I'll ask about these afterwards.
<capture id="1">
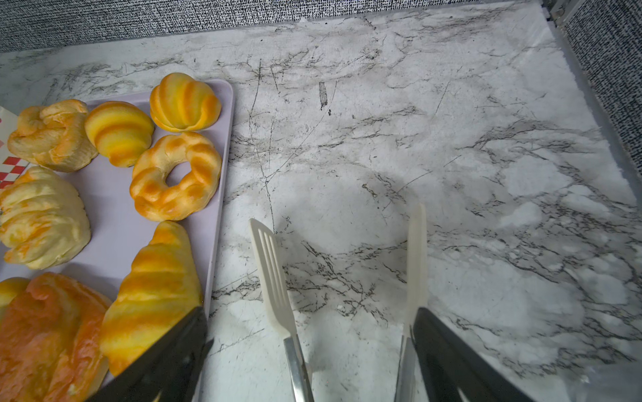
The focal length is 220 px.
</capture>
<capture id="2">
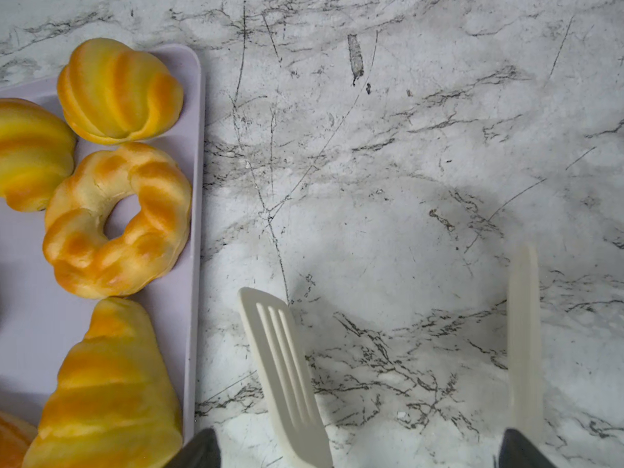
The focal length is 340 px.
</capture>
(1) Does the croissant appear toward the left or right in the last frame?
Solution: left
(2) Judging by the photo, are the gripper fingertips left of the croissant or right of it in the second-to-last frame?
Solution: right
